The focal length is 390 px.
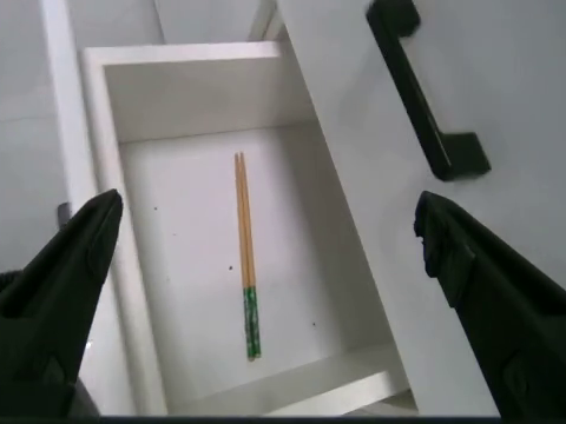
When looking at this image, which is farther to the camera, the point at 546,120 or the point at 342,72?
the point at 342,72

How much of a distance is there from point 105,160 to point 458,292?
0.851 ft

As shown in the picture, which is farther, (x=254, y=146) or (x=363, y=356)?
(x=254, y=146)

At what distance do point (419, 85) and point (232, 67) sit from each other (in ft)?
0.707

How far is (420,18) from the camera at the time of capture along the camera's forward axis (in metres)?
0.205

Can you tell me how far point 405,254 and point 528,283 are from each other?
0.157m

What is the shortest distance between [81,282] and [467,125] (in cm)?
18.0

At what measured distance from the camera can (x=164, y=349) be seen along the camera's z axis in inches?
14.97

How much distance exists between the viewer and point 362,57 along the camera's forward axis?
247mm

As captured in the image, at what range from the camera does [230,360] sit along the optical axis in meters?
0.392

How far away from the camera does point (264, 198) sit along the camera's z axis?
1.511ft

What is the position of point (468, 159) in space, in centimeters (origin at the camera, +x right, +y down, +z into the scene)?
(8.4, -2.4, 18.5)

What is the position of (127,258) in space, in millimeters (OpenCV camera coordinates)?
(-111, 34, 265)

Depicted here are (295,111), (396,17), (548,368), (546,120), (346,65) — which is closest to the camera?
(548,368)

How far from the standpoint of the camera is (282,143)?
48.9cm

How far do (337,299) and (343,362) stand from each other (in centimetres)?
8.3

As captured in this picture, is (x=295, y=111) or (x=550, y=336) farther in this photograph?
(x=295, y=111)

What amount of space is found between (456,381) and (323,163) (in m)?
0.320

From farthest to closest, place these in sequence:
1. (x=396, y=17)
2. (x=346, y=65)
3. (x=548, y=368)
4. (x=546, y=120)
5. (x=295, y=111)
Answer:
(x=295, y=111) → (x=346, y=65) → (x=396, y=17) → (x=546, y=120) → (x=548, y=368)

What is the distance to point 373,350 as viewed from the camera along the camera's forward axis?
0.410 meters

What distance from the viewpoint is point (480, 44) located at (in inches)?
7.04

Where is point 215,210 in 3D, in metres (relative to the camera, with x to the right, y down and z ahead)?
(-0.079, -0.002, 0.436)

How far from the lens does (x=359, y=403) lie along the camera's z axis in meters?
0.285
